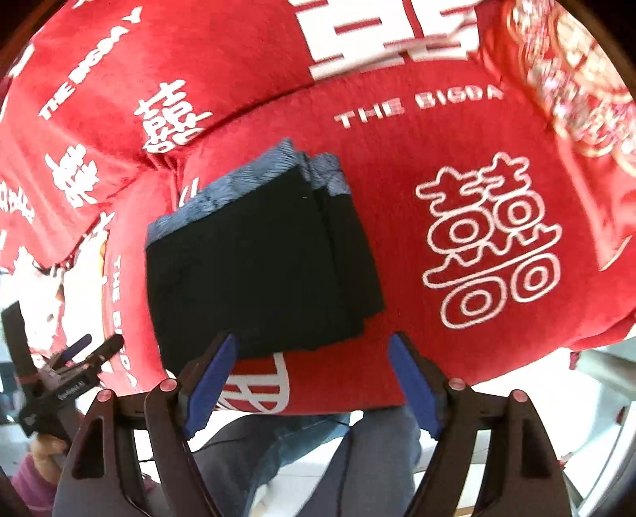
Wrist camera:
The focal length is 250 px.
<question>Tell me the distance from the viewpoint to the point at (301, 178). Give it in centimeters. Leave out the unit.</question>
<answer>20.2</answer>
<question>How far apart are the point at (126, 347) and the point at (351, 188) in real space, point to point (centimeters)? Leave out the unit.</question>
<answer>50.6</answer>
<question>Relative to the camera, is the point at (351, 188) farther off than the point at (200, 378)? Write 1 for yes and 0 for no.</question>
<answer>1</answer>
